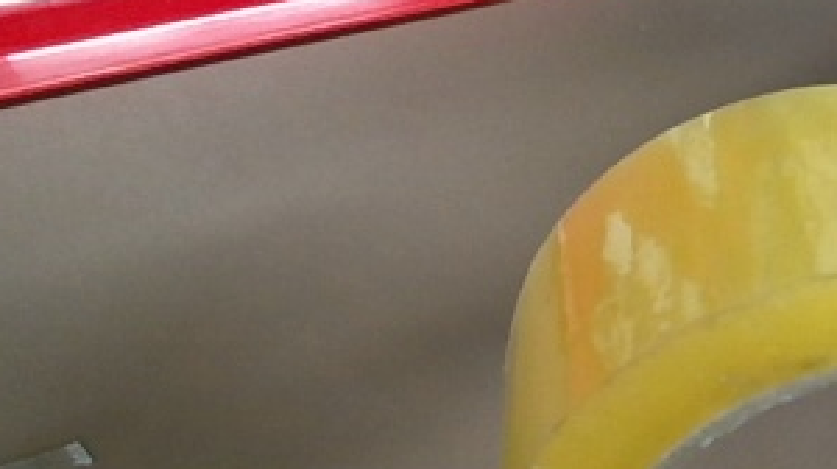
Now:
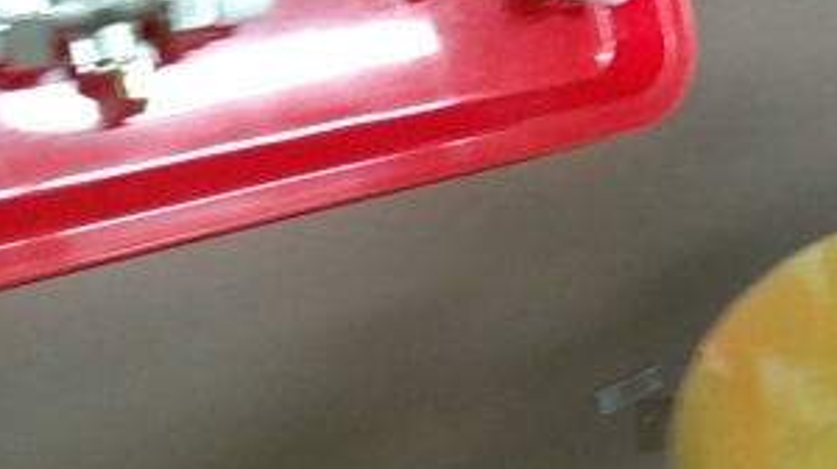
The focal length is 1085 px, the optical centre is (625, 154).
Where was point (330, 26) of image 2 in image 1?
out of view
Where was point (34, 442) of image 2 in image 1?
out of view
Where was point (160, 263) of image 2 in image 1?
[71, 107]
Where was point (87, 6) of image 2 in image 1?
out of view
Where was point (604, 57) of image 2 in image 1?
out of view
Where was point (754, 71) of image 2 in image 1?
out of view
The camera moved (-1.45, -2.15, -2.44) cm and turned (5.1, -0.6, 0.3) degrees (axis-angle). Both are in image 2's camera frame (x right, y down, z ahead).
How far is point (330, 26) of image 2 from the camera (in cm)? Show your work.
In image 1: out of view, so can't triangulate
Depth by eye ≈ 41.1 cm
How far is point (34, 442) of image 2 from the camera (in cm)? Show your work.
In image 1: out of view, so can't triangulate
Depth by eye ≈ 35.4 cm
